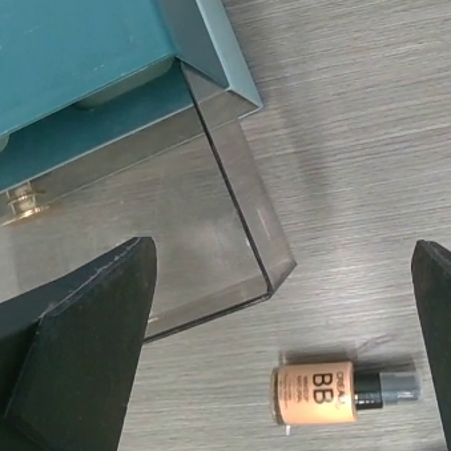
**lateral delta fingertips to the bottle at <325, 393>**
1.0 in to the right.

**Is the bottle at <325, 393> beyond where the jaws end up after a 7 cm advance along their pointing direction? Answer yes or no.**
No.

